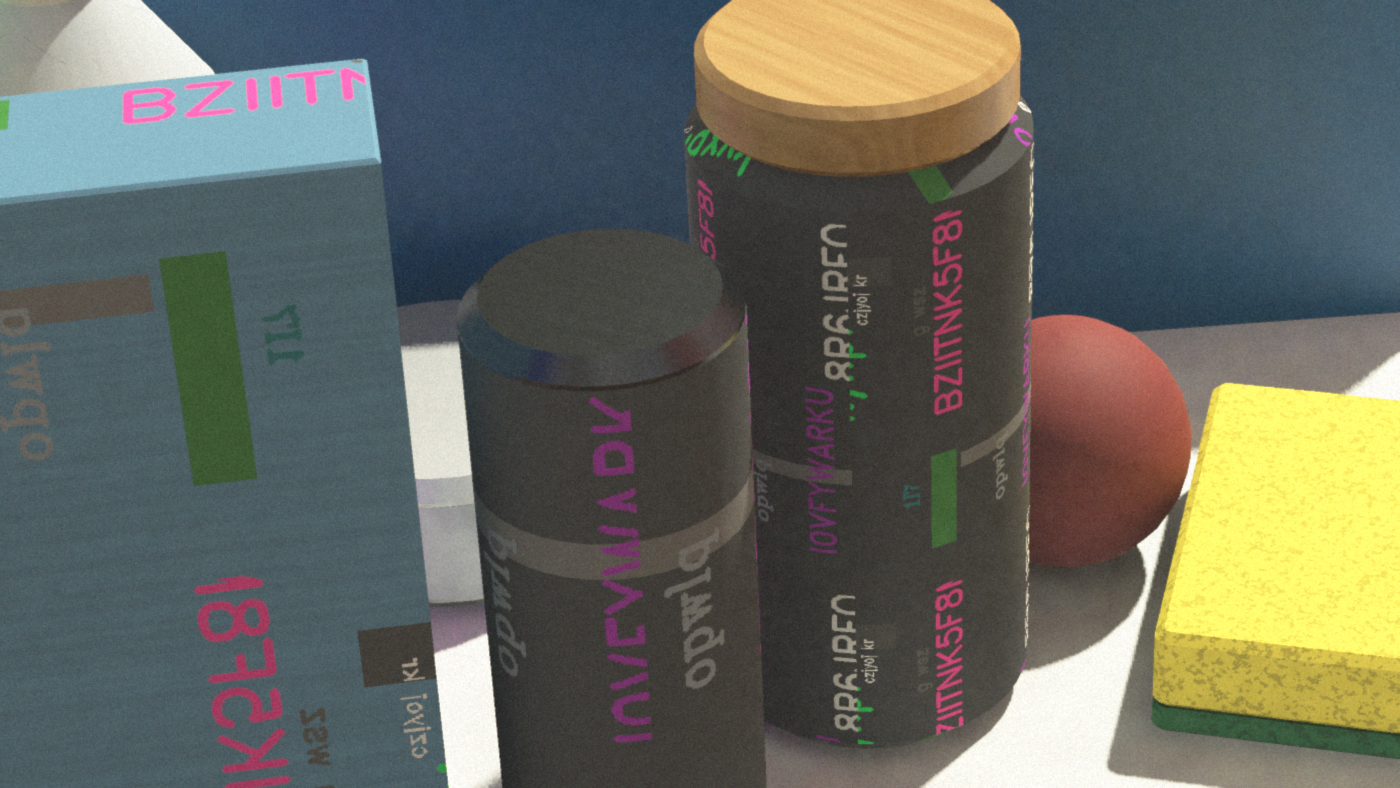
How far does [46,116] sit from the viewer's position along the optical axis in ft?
1.896

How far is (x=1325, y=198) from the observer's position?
2.697 feet

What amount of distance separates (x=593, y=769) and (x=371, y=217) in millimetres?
127

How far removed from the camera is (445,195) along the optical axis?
0.805 metres

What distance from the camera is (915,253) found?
2.075 ft

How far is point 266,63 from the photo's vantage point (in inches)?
30.82

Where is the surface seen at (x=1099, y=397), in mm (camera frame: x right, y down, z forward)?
(87, 1, 721)

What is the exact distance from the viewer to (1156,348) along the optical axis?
832 mm

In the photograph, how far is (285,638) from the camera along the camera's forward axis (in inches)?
23.96

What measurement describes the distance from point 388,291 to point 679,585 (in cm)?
8.3

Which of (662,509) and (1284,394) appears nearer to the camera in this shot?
(662,509)

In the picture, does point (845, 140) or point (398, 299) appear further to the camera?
point (398, 299)

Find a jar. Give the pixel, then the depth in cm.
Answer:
[877, 348], 64.2 cm

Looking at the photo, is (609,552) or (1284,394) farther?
(1284,394)

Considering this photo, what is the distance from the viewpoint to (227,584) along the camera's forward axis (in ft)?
1.970

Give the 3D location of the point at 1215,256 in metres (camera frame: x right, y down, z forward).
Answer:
(0.129, -0.034, 0.829)

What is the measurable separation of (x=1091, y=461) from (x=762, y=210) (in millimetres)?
124

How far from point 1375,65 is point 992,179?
0.669 feet
